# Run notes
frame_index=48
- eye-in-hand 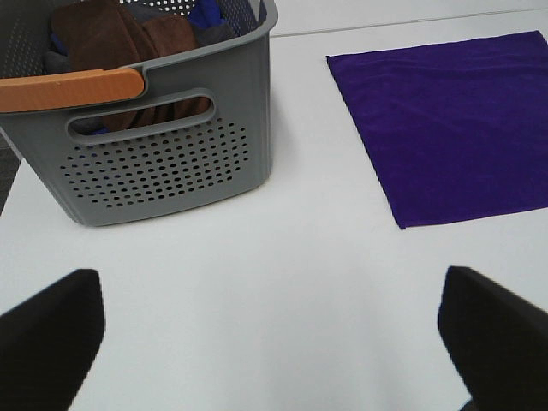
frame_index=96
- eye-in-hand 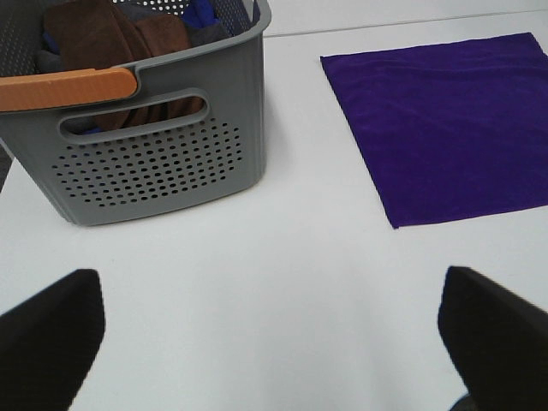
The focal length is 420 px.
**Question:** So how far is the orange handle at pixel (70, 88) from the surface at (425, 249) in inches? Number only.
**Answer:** 13.6

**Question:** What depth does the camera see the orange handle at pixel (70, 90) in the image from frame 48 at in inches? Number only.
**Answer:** 12.0

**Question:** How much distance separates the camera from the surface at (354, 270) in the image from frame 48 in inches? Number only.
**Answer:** 16.1

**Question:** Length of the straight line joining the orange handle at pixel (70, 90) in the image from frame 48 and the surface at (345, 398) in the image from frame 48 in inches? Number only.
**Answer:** 12.3

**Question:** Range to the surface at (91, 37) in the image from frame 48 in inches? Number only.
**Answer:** 20.6

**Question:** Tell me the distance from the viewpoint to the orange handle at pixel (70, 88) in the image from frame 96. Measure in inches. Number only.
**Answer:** 12.0

